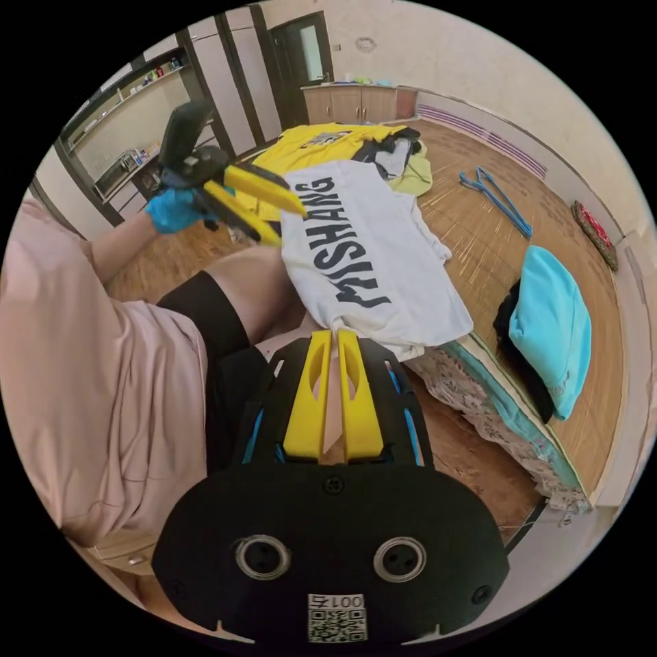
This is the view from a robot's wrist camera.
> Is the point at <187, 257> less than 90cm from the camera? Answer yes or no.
No.
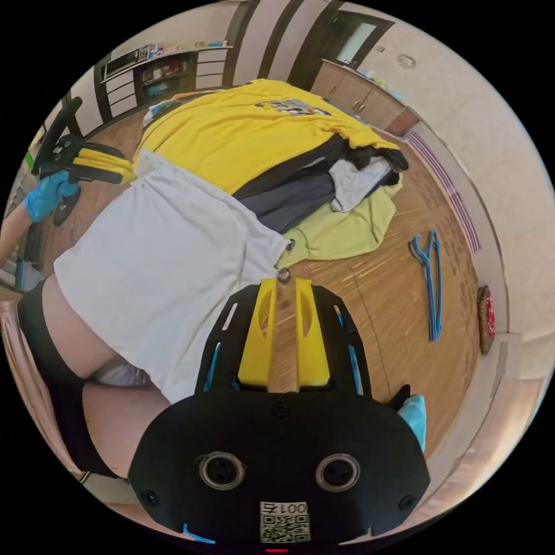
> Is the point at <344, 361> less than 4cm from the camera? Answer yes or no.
No.
